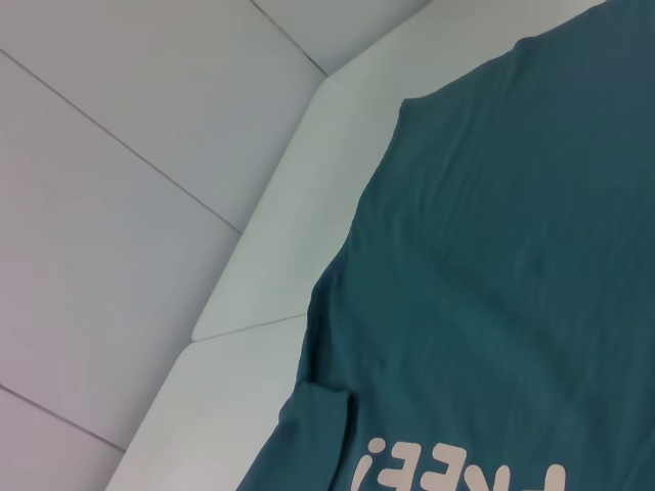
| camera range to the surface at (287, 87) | 117cm |
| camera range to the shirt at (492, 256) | 50cm |
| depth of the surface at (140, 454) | 81cm |
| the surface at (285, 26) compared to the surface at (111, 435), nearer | the surface at (111, 435) |
